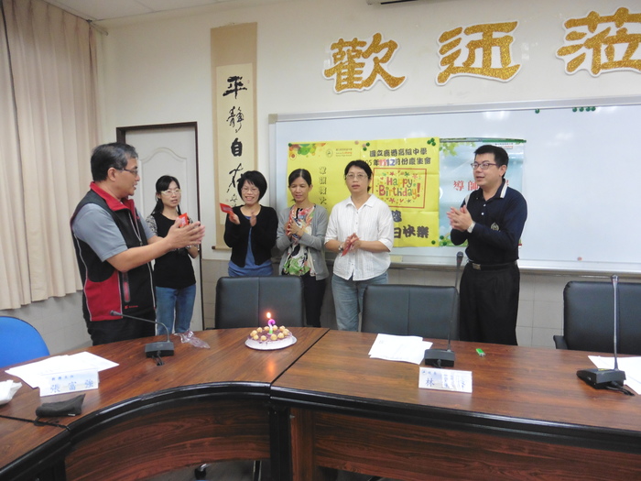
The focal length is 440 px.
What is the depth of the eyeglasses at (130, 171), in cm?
214.0
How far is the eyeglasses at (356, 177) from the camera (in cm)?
293.2
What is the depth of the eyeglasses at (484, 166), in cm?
257.0
